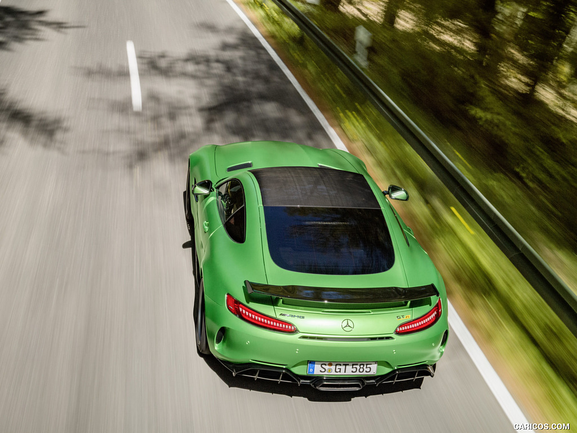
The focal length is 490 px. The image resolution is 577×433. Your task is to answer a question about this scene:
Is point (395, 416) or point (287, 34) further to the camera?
point (287, 34)

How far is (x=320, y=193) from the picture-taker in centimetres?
446

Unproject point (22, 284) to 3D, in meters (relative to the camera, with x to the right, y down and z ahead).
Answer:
(-2.62, 0.67, 4.86)

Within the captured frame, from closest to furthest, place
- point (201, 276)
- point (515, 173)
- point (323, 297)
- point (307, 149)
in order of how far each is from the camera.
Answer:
point (323, 297)
point (201, 276)
point (307, 149)
point (515, 173)

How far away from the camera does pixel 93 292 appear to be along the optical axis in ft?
15.8

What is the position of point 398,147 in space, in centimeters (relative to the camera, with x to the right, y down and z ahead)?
(181, -113, 811)

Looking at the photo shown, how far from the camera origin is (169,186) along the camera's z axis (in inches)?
262

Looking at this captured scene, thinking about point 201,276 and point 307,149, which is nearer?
point 201,276

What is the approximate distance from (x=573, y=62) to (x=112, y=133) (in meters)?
9.25

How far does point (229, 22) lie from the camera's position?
44.1ft

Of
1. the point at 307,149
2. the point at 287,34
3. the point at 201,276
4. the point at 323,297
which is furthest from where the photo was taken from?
the point at 287,34

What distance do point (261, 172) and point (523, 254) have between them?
9.00ft

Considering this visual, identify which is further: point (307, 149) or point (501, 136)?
point (501, 136)

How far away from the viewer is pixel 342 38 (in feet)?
43.5

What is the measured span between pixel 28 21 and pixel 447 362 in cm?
1301

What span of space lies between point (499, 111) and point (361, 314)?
855 centimetres

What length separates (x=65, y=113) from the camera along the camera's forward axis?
8.27 meters

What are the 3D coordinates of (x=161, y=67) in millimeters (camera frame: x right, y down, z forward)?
(-2647, -3106, 10328)

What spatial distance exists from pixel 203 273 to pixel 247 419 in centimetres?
125

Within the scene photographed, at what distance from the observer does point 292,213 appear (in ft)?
13.8

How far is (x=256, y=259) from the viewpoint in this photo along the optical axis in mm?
3918

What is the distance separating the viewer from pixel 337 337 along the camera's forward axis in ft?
11.9

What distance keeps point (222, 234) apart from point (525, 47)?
389 inches
